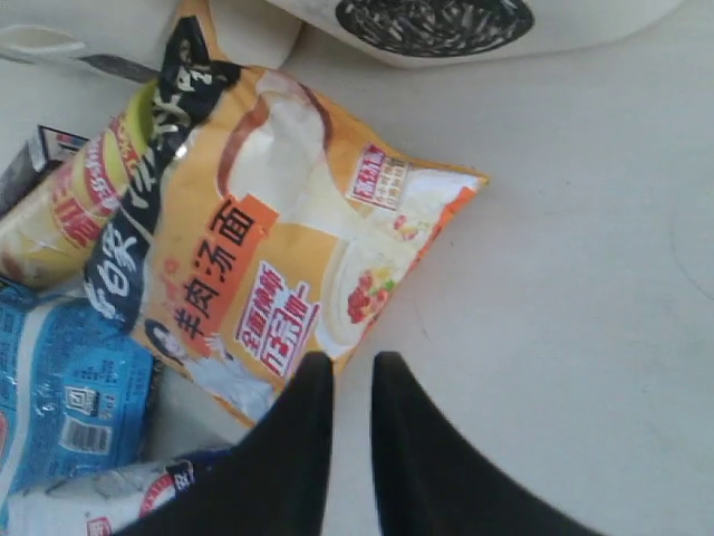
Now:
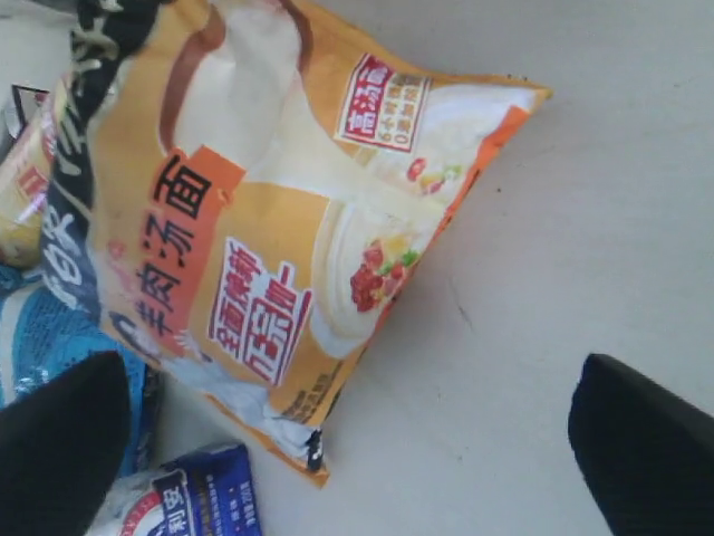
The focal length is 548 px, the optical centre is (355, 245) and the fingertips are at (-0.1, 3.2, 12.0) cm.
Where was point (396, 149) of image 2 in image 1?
[387, 207]
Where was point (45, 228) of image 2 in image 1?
[105, 247]
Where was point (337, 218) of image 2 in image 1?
[343, 252]
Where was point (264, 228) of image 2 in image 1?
[289, 256]
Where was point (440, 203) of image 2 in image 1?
[413, 247]
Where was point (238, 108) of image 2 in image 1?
[275, 170]
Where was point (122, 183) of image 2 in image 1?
[185, 216]
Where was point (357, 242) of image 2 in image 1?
[355, 271]
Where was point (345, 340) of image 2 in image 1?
[339, 344]
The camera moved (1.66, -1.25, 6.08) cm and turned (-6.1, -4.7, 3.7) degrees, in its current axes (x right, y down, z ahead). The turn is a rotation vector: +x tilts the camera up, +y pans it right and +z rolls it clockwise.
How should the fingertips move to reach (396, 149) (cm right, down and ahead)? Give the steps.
Same point in image 1: (387, 207)
Lens distortion: small
With the camera's turn undone = (387, 207) rotated by (6.1, 4.7, -3.7) degrees = (429, 144)
Disparity in x = 429 - 396 = 33 px
Pixels from centre = 429 - 355 = 74 px
Depth = (focal length * move right - pixels from centre * move ahead) / disparity = (548 * 1.66 - 74 * 6.08) / 33 = (909.68 - 449.92) / 33 = 459.76 / 33 = 13.9 cm
Right of the camera = (x - centre x) * depth / focal length = (396 - 355) * 13.9 / 548 = 1.0 cm
Down from the camera = (y - centre y) * depth / focal length = (149 - 245) * 13.9 / 548 = -2.4 cm
Offset = (right, down, depth) - fingertips = (1.0, -2.4, 13.9) - (-0.1, 3.2, 12.0) = (1.1, -5.6, 1.9) cm
If I closed now, would that point be between the fingertips? no
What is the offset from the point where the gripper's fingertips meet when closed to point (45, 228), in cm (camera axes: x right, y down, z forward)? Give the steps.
Same point in image 1: (105, 247)
Lens distortion: small
With the camera's turn undone = (105, 247) rotated by (6.1, 4.7, -3.7) degrees = (155, 204)
Disparity in x = 155 - 45 = 110 px
Pixels from centre = 155 - 355 = -200 px
Depth = (focal length * move right - pixels from centre * move ahead) / disparity = (548 * 1.66 - (-200) * 6.08) / 110 = (909.68 - (-1216)) / 110 = 2125.68 / 110 = 19.3 cm
Right of the camera ~ -10.7 cm
Down from the camera ~ -0.6 cm
Offset = (right, down, depth) - fingertips = (-10.7, -0.6, 19.3) - (-0.1, 3.2, 12.0) = (-10.6, -3.8, 7.3) cm
If I closed now, would that point be between the fingertips? no
